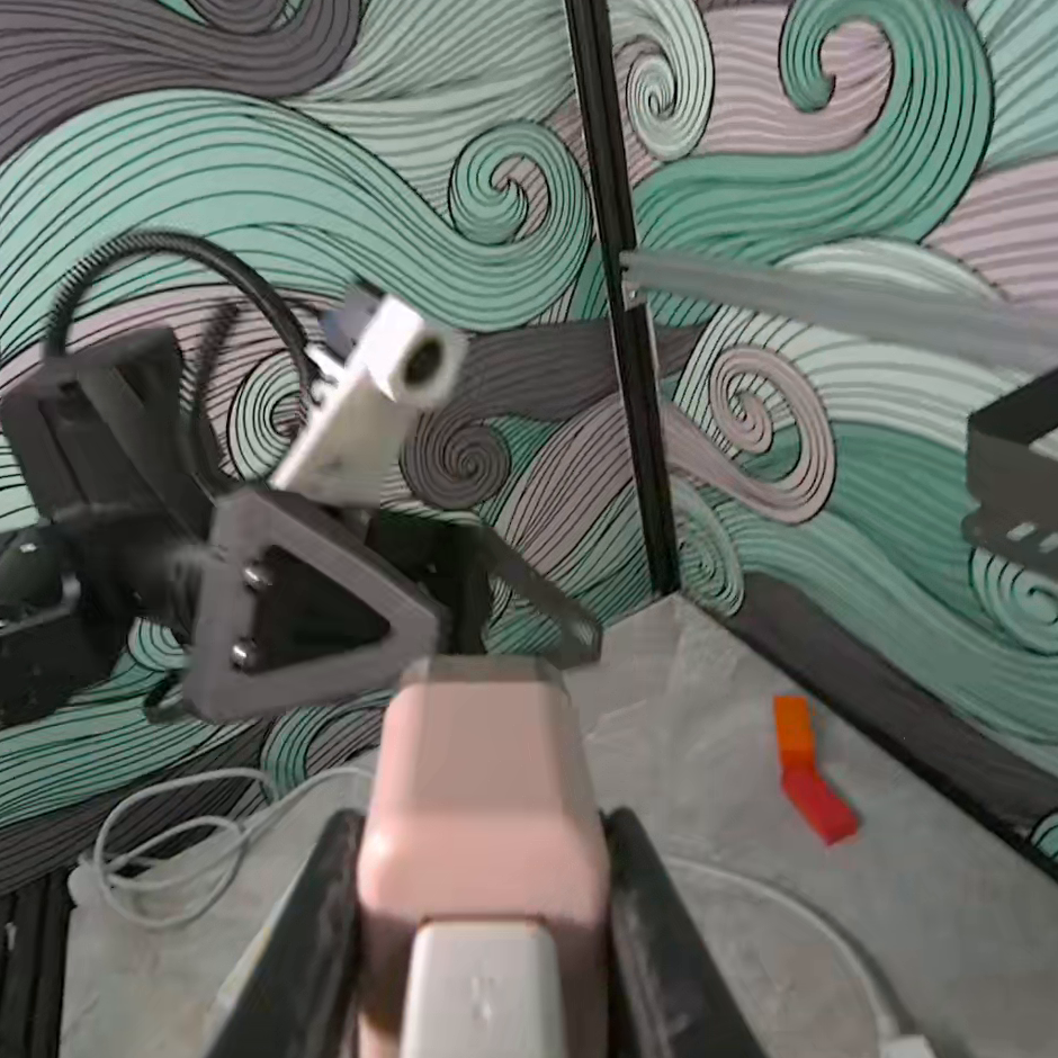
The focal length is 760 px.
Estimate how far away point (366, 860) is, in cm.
8.2
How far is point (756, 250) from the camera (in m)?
0.684
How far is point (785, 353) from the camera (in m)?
0.692
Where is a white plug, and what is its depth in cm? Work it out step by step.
Position in the image: (482, 1004)
Endpoints: (404, 1011), (565, 1011)
Size in the image = 565 - 404 = 161 px
Physical size: about 1.5 cm
Depth = focal length * physical size / size in the image = 760 * 1.5 / 161 = 7.1 cm
